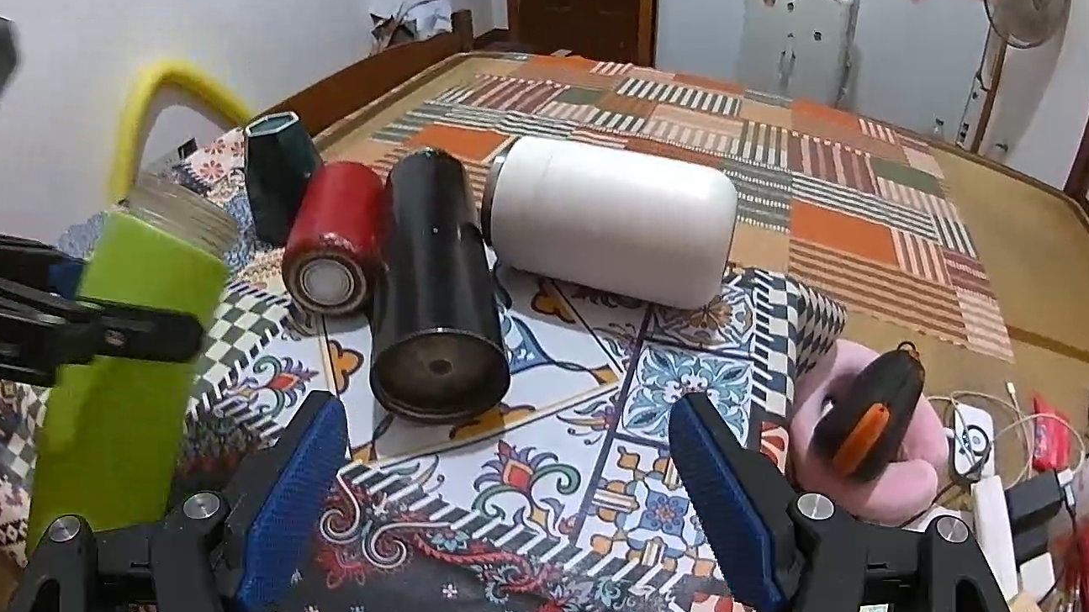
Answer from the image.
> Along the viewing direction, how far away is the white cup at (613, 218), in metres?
0.266 metres
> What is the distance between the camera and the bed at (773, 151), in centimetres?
87.3 centimetres
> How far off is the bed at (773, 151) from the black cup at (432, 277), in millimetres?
864 millimetres
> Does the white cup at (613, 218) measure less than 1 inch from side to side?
no
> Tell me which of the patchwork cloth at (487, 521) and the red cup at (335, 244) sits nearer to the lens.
the patchwork cloth
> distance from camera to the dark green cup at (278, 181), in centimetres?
36.0 centimetres
